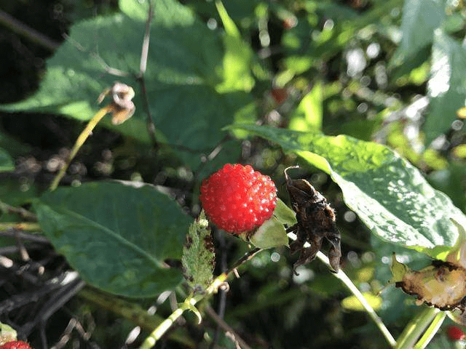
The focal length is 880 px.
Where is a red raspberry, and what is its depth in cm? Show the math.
Pixel: (238, 198)
Edge pixels: (199, 196), (276, 200)
Span in pixels = sqrt((276 - 199)^2 + (200 - 196)^2) = 77 px
Physical span ≈ 1.7 cm
Distance from the camera = focal length * physical span / span in pixels = 880 * 1.7 / 77 = 19.4 cm
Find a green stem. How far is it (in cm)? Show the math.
Pixel: (360, 299)
Edge pixels: (319, 251), (395, 345)
Span in pixels = sqrt((395 - 319)^2 + (345 - 251)^2) = 121 px
Physical span ≈ 2.9 cm
Distance from the camera = focal length * physical span / span in pixels = 880 * 2.9 / 121 = 21.1 cm
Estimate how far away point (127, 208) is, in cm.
25.0
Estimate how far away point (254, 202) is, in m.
0.19
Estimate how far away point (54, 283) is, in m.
0.25
